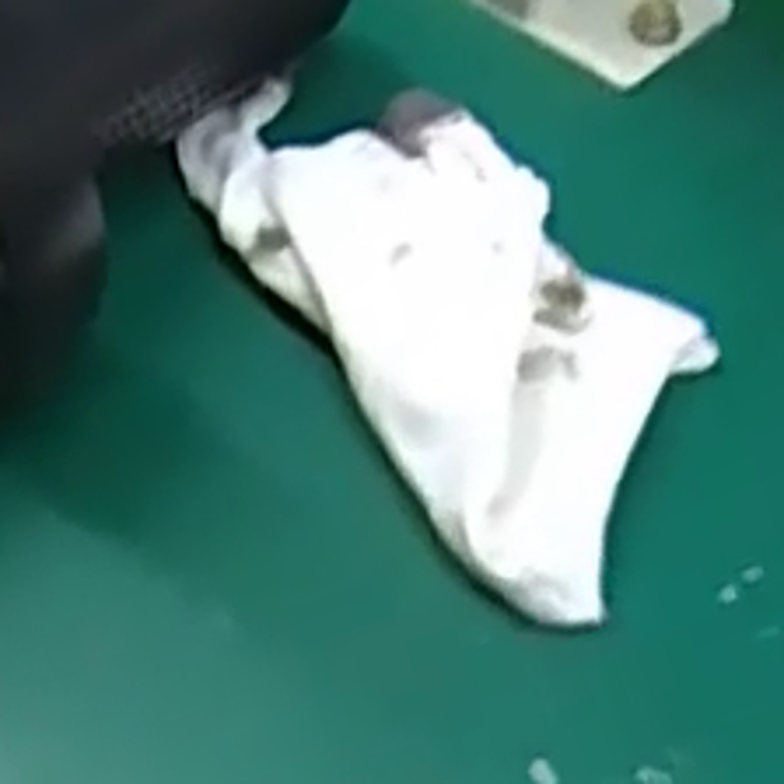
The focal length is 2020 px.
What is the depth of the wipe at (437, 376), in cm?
41.4
